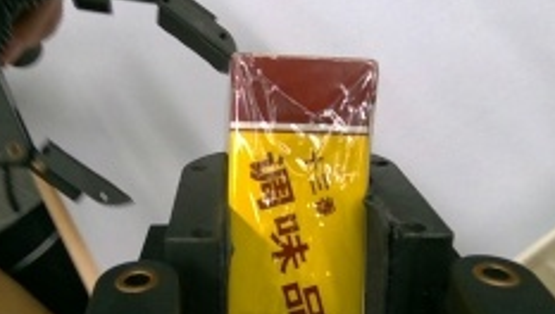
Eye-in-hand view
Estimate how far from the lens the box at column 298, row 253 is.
Its depth is about 3.6 inches.
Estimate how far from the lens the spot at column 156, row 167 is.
Its depth is about 13.8 inches.
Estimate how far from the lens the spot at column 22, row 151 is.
Its depth is about 7.2 inches.
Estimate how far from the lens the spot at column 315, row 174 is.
Its depth is about 3.6 inches.
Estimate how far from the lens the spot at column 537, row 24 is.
Its depth is about 13.9 inches.
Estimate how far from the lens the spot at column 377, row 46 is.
Its depth is about 14.4 inches.
